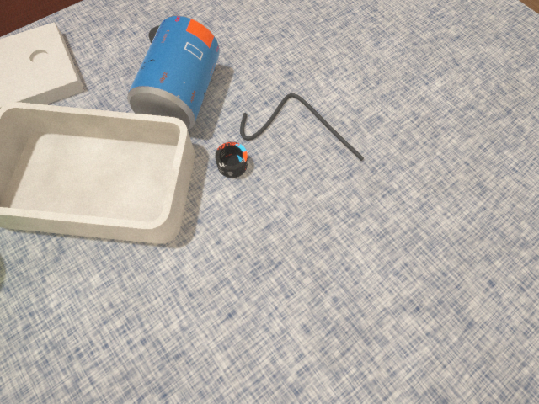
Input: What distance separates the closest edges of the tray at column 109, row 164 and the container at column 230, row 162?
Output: about 0.027m
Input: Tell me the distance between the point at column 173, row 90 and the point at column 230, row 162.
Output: about 0.097m
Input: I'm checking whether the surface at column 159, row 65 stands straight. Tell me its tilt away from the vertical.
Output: about 86 degrees
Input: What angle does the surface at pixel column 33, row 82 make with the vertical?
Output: about 90 degrees
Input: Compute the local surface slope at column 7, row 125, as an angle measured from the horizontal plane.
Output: about 90 degrees
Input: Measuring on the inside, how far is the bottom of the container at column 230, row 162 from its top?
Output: about 0.019m
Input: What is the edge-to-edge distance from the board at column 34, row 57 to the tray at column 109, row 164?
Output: about 0.031m
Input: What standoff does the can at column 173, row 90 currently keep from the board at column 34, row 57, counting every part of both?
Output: about 0.084m
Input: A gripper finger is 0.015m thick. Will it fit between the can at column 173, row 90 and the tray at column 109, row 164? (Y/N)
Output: N
